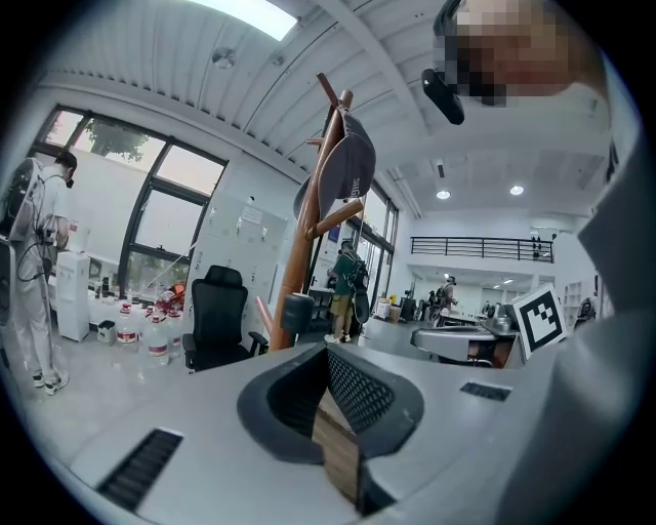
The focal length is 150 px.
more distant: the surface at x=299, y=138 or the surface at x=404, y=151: surface at x=299, y=138
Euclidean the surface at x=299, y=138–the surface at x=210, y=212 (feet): 4.7
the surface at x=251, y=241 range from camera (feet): 5.2
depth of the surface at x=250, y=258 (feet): 5.2
